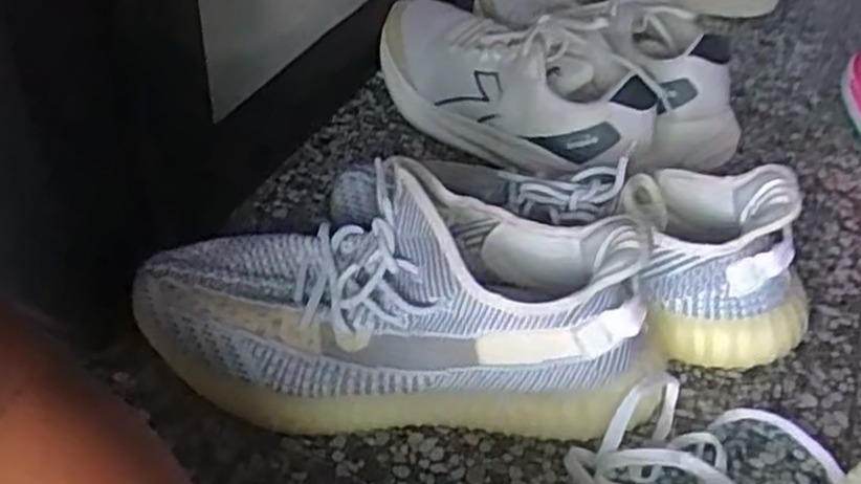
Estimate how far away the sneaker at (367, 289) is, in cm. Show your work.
Opposite edges: (133, 292), (647, 305)
True span across the line of sight ≈ 28.2 cm
Apparent span = sqrt((647 - 133)^2 + (305 - 292)^2) = 514 px
Focal length ≈ 840 px
Depth = focal length * true span / apparent span = 840 * 28.2 / 514 = 46.1 cm
